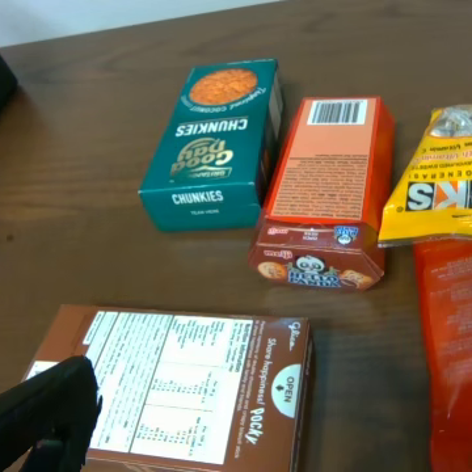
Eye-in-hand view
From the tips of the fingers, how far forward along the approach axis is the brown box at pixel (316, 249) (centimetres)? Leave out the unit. 13.6
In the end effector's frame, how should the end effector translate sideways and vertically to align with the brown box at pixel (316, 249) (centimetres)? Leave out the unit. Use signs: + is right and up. (1.0, -3.3)
